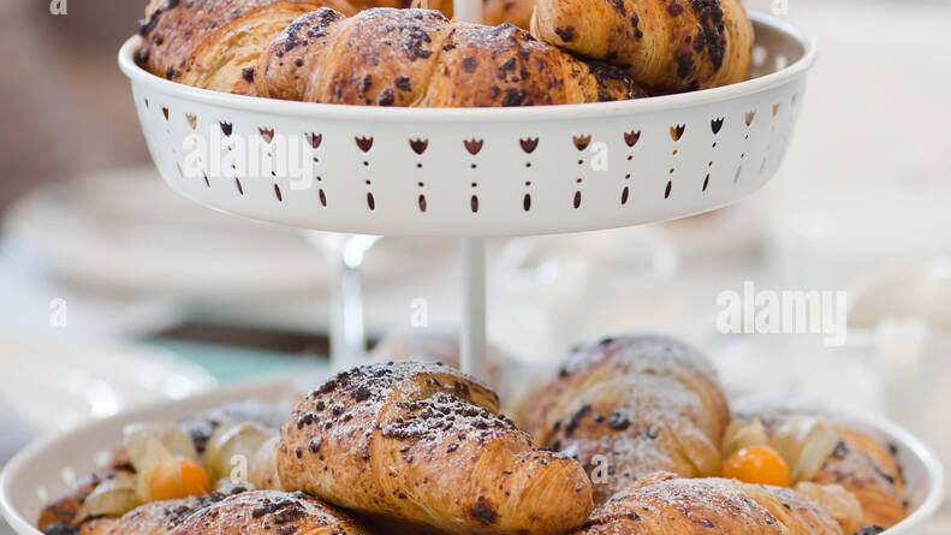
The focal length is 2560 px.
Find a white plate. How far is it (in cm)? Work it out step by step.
Location: (475, 153)
Endpoints: (156, 162), (790, 138)
Size in pixels = sqrt((790 - 156)^2 + (162 - 138)^2) = 634 px
Actual size ≈ 18.6 cm
Distance = focal length * actual size / size in pixels = 2560 * 18.6 / 634 = 75.1 cm
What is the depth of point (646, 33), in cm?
75.6
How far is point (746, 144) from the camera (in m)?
0.788
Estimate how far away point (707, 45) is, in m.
0.774
